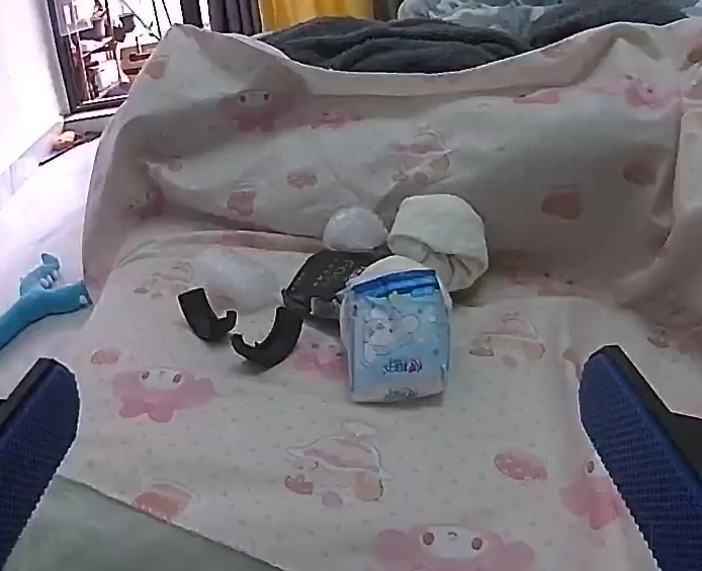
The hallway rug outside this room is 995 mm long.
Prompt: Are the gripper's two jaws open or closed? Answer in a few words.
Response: Open, spread wide apart

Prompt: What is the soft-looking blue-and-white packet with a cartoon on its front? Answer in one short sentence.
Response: It looks like a pack of tissues.

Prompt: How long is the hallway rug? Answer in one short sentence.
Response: The hallway rug is 995 mm long.

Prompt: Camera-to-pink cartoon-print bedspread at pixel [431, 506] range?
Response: The pink cartoon-print bedspread at pixel [431, 506] sits 294 millimeters from the camera.

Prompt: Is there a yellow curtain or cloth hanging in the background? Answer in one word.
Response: Yes

